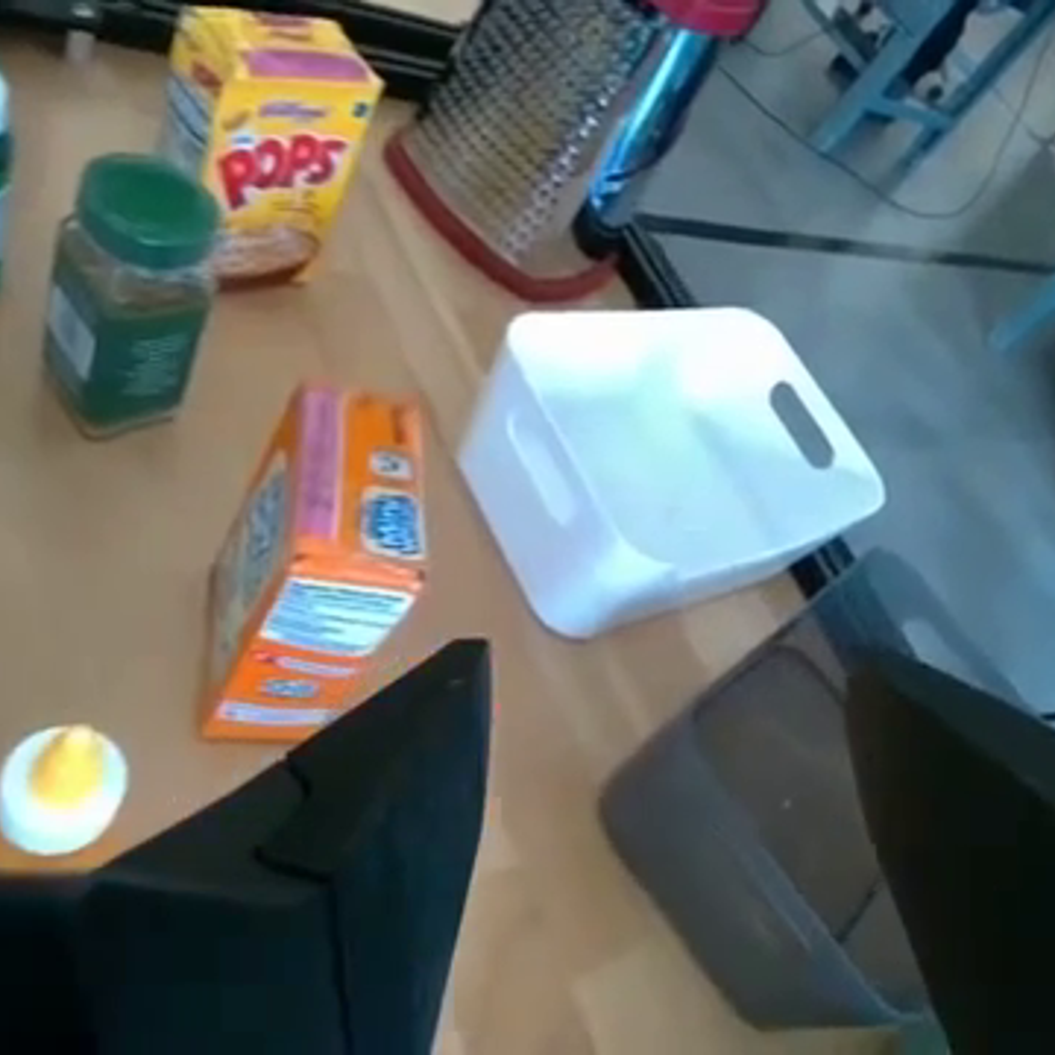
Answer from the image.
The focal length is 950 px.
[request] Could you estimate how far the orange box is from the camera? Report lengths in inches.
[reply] 10.3
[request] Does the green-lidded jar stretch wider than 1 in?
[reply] yes
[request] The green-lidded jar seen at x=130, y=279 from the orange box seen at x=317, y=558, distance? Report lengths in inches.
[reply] 5.6
